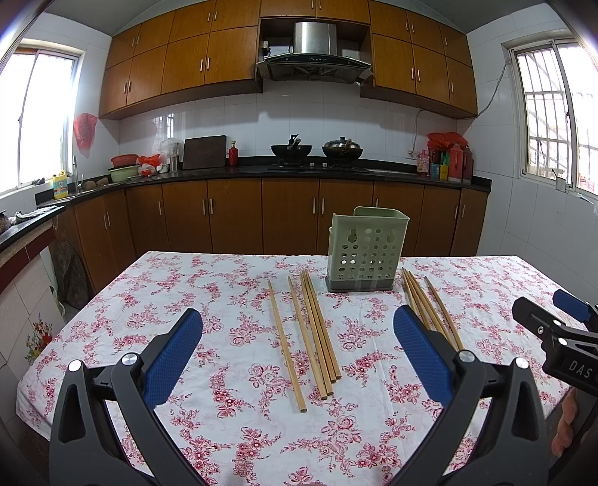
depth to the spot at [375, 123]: 1.82 m
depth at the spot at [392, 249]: 0.38 m
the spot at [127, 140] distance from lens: 1.77 m
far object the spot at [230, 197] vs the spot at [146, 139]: The spot at [146, 139]
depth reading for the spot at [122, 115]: 1.53 m
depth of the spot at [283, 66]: 1.36 m
